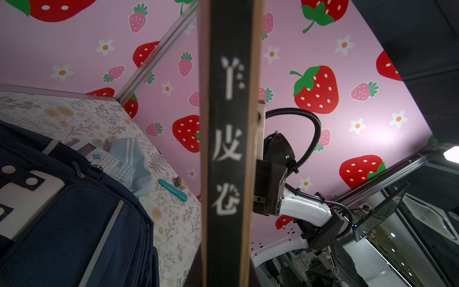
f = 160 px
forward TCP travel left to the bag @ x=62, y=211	0.147 metres.
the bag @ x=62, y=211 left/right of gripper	Left.
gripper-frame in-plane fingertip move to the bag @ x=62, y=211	0.277 metres to the left; 0.124 metres down.
